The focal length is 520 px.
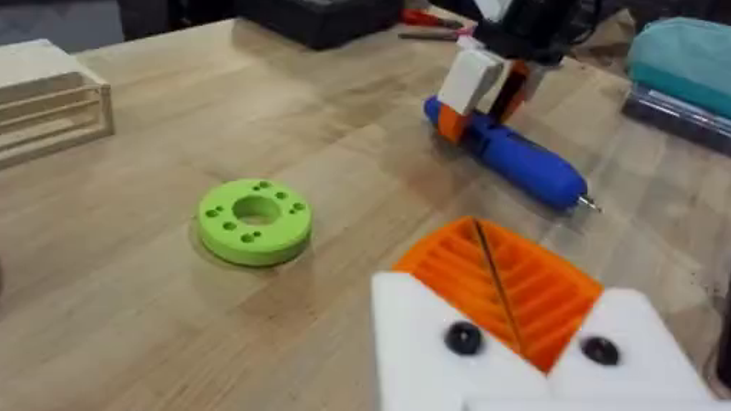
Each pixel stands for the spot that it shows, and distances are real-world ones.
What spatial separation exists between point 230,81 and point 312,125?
0.126m

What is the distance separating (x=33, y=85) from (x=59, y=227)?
0.144 m

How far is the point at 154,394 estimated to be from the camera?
11.49 inches

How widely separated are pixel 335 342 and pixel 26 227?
24.1cm

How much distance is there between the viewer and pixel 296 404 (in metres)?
0.305

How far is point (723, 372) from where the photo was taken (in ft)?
1.276

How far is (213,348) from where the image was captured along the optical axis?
12.73 inches

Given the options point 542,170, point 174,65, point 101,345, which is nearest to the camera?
point 101,345

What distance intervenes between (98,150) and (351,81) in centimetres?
32.6

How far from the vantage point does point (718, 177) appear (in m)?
0.656

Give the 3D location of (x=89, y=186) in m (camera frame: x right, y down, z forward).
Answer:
(-0.226, -0.016, 0.422)

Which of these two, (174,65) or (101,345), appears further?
(174,65)

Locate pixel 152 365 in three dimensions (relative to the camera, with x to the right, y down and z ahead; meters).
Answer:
(-0.127, 0.096, 0.306)

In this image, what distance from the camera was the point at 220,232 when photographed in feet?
1.241

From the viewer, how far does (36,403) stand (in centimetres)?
27.5

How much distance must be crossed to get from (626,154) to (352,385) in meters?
0.503

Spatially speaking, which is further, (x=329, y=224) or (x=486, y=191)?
(x=486, y=191)

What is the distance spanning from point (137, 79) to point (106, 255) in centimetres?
28.2

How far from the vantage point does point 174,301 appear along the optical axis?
1.138 ft

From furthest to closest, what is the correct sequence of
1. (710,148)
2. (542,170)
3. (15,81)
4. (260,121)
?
(710,148) → (260,121) → (542,170) → (15,81)

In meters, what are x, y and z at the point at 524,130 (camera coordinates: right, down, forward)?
(0.198, -0.094, 0.660)

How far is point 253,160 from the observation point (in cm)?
49.6

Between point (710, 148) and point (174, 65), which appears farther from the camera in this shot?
point (710, 148)
